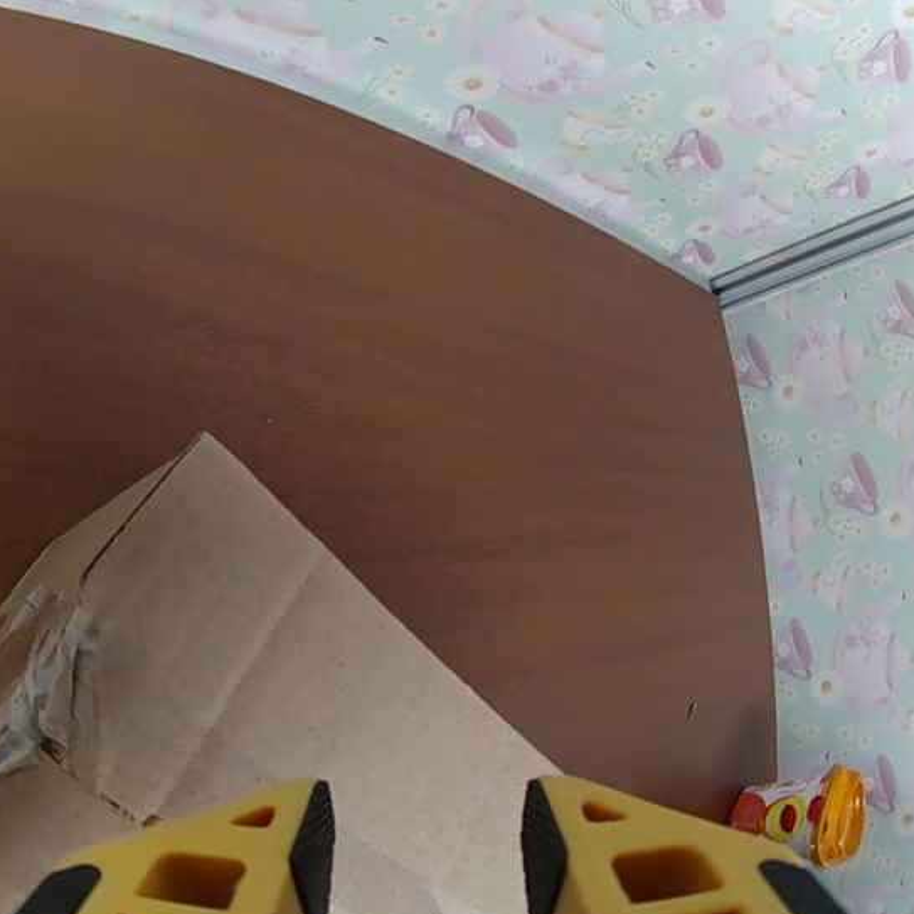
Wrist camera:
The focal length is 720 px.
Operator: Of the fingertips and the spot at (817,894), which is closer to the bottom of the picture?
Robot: The spot at (817,894).
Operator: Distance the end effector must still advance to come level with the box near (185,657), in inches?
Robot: ~1.1 inches.
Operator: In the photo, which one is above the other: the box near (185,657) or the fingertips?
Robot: The box near (185,657).
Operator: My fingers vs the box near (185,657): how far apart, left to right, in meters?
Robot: Left: 0.046 meters.
